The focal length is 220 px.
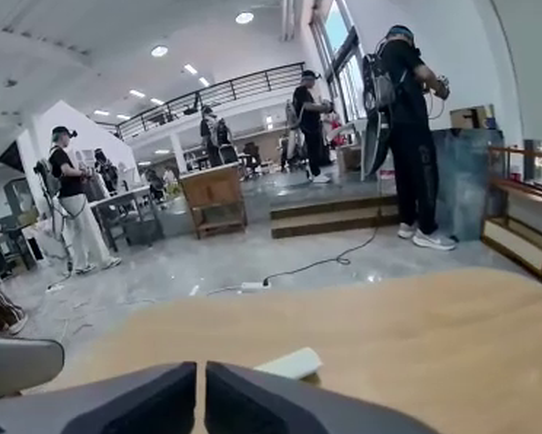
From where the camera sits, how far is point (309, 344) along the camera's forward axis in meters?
0.30

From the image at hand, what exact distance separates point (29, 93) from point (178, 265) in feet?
11.70

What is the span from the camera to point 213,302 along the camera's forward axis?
425 mm

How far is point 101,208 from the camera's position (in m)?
2.62

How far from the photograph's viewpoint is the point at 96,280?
1.60 meters

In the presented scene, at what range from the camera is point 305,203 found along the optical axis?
8.014 ft

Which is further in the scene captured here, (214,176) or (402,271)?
(214,176)

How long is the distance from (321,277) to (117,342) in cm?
121.3

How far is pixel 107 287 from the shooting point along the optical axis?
1.44m

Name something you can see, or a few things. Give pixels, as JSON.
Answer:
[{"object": "white trash", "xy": [290, 364]}]

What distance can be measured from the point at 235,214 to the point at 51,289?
2.30m

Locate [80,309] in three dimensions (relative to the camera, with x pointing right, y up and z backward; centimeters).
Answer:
(-137.8, -66.4, -111.7)

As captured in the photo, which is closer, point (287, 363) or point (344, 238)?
point (287, 363)

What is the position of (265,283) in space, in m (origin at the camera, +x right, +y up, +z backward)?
(-0.020, -0.397, -1.306)

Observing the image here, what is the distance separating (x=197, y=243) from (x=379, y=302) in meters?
2.13

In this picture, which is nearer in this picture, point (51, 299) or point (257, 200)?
point (51, 299)

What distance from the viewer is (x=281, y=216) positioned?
2.37m

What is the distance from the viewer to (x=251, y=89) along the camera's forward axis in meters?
5.14
